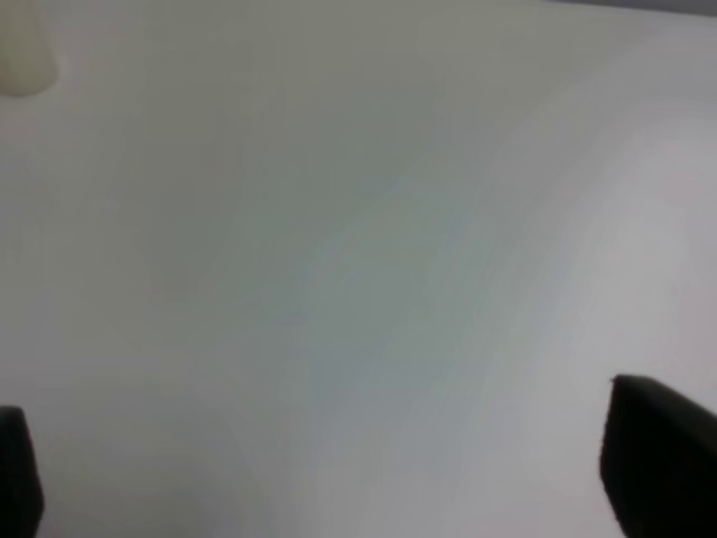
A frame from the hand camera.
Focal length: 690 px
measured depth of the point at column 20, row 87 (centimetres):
52.6
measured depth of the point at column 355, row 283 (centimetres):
44.3
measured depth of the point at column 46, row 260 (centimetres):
44.1
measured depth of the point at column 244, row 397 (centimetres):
39.4
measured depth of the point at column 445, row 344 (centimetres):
42.0
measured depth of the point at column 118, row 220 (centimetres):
46.2
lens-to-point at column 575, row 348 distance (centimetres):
42.3
